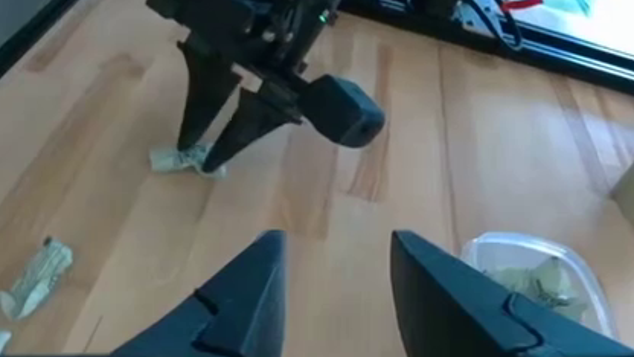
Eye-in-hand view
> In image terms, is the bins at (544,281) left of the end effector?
nope
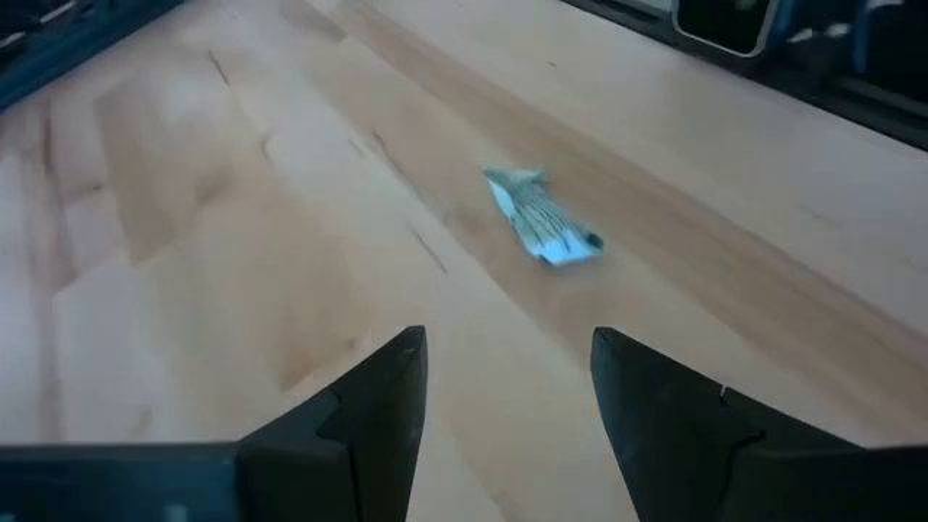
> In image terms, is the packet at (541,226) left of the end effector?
nope
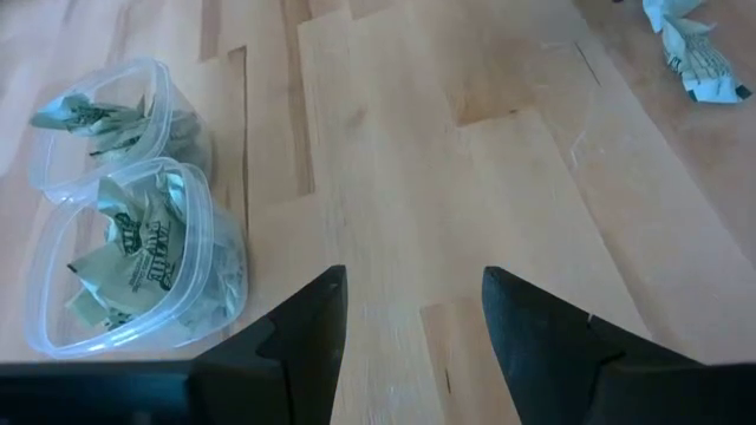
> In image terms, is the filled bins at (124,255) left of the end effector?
yep
